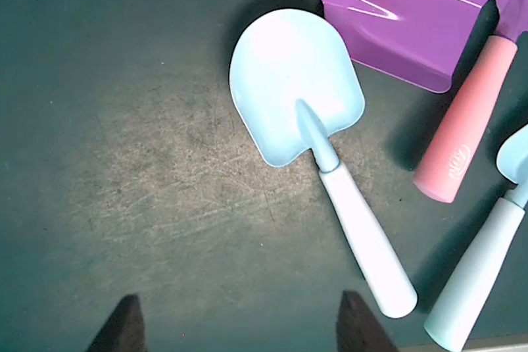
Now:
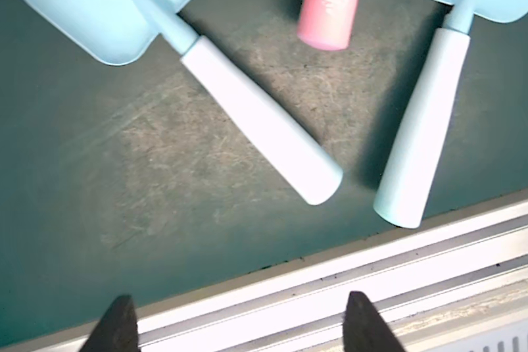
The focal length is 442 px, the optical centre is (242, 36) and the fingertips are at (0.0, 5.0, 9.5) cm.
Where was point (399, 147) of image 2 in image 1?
[457, 283]
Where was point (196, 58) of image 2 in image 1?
[336, 177]
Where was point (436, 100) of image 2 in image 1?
[495, 254]
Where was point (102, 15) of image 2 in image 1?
[272, 123]
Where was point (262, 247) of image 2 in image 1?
[319, 338]
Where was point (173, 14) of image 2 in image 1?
[326, 137]
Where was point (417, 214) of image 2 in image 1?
[461, 342]
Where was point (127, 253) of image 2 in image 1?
[214, 320]
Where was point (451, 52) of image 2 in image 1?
[511, 220]
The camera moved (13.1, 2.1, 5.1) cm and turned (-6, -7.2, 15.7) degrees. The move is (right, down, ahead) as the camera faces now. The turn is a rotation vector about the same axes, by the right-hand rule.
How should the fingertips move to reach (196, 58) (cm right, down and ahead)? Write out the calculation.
Match in image 1: (336, 177)
Lens distortion: small
Without the rotation = (336, 177) rotated by (6, 7.2, -15.7) degrees = (422, 94)
Parallax in x = 422 - 196 = 226 px
Pixels from centre = 422 - 242 = 180 px
Depth = (focal length * move right - pixels from centre * move ahead) / parallax = (442 * 13.1 - 180 * 5.1) / 226 = (5790.2 - 918) / 226 = 4872.2 / 226 = 21.6 cm
Right of the camera = (x - centre x) * depth / focal length = (196 - 242) * 21.6 / 442 = -2.2 cm
Down from the camera = (y - centre y) * depth / focal length = (58 - 36) * 21.6 / 442 = 1.1 cm
Offset = (right, down, depth) - fingertips = (-2.2, 1.1, 21.6) - (0.0, 5.0, 9.5) = (-2.2, -3.9, 12.1) cm
Is that point where the fingertips would close? no
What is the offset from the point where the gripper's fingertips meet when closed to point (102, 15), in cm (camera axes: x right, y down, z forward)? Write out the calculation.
Match in image 1: (272, 123)
Lens distortion: small
Without the rotation = (272, 123) rotated by (6, 7.2, -15.7) degrees = (344, 58)
Parallax in x = 344 - 102 = 242 px
Pixels from centre = 344 - 242 = 102 px
Depth = (focal length * move right - pixels from centre * move ahead) / parallax = (442 * 13.1 - 102 * 5.1) / 242 = (5790.2 - 520.2) / 242 = 5270 / 242 = 21.8 cm
Right of the camera = (x - centre x) * depth / focal length = (102 - 242) * 21.8 / 442 = -6.9 cm
Down from the camera = (y - centre y) * depth / focal length = (15 - 36) * 21.8 / 442 = -1.0 cm
Offset = (right, down, depth) - fingertips = (-6.9, -1.0, 21.8) - (0.0, 5.0, 9.5) = (-6.9, -6.0, 12.3) cm
Is that point where the fingertips would close? no
